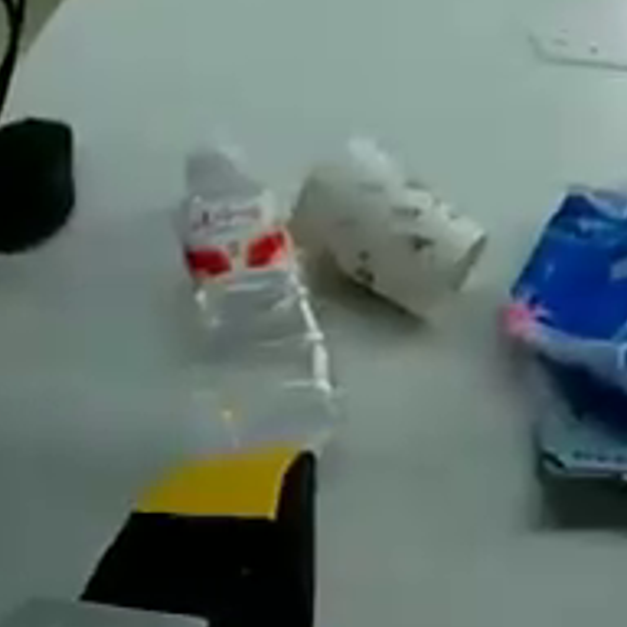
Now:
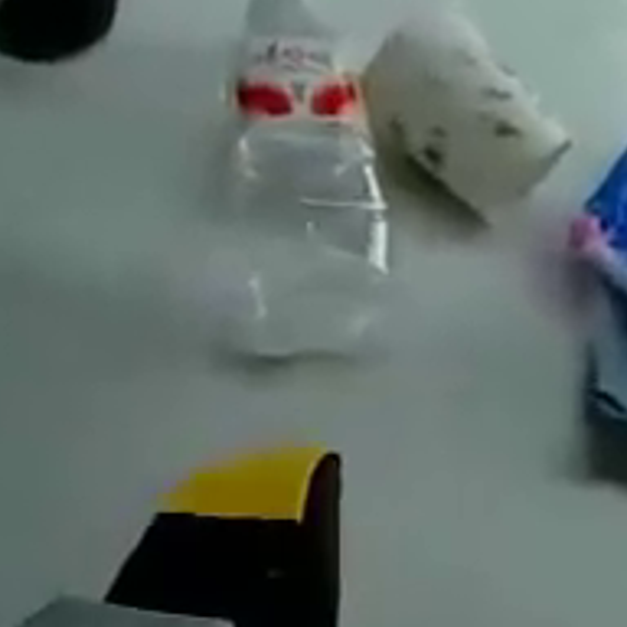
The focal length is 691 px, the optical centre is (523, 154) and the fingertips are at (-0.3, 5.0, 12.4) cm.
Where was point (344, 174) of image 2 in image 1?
[286, 311]
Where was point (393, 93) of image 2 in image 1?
[318, 229]
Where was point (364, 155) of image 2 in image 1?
[299, 292]
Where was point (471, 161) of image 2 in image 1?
[398, 274]
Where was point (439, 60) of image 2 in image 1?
[350, 195]
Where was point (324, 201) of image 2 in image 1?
[271, 341]
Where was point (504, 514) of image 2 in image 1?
[472, 572]
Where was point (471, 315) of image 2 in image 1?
[420, 407]
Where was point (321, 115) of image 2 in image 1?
[256, 267]
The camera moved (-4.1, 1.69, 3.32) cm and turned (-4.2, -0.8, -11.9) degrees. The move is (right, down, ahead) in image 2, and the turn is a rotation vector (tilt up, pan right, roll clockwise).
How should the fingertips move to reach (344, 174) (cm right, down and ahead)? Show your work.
In image 1: (286, 311)
Lens distortion: too large to triangulate
Estimated depth: about 23.3 cm
Right of the camera: about -6.2 cm
Down from the camera: about 0.7 cm
Offset = (right, down, depth) - fingertips = (-6.2, 0.7, 23.3) - (-0.3, 5.0, 12.4) = (-5.9, -4.3, 10.9) cm
Between the fingers? no
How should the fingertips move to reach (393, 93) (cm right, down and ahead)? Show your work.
In image 1: (318, 229)
Lens distortion: too large to triangulate
Estimated depth: about 27.9 cm
Right of the camera = (x - centre x) * depth / focal length = (393 - 523) * 27.9 / 691 = -5.2 cm
Down from the camera = (y - centre y) * depth / focal length = (93 - 154) * 27.9 / 691 = -2.5 cm
Offset = (right, down, depth) - fingertips = (-5.2, -2.5, 27.9) - (-0.3, 5.0, 12.4) = (-4.9, -7.5, 15.5) cm
Between the fingers? no
